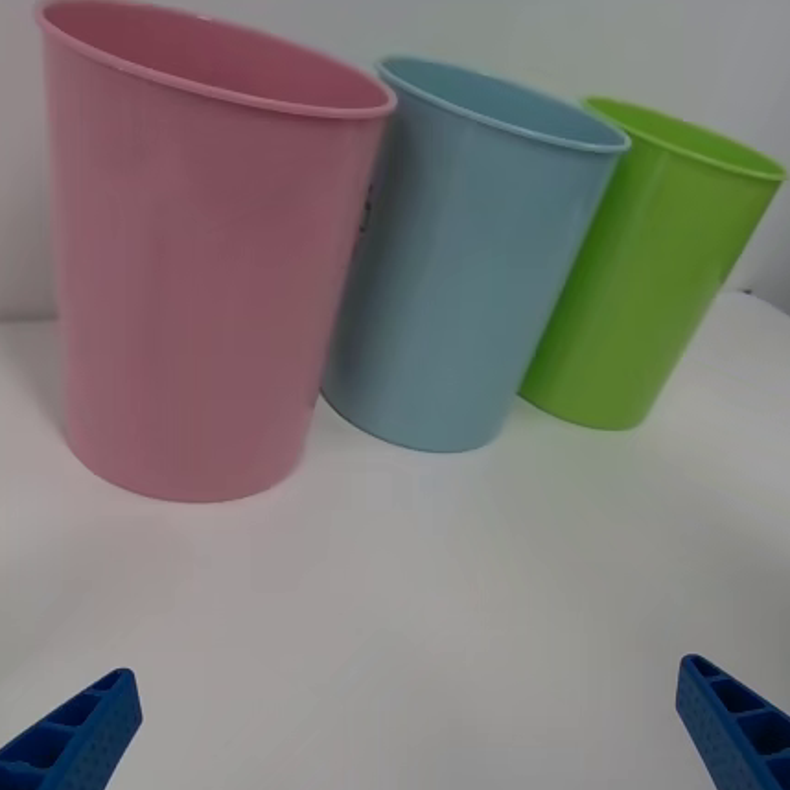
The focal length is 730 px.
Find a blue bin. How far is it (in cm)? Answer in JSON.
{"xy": [459, 256], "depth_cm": 42.8}
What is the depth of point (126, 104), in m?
0.282
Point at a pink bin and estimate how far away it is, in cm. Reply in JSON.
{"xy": [196, 245], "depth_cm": 32.0}
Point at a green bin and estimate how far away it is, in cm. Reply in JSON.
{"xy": [652, 264], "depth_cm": 52.0}
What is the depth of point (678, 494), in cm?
56.1
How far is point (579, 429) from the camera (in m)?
0.602
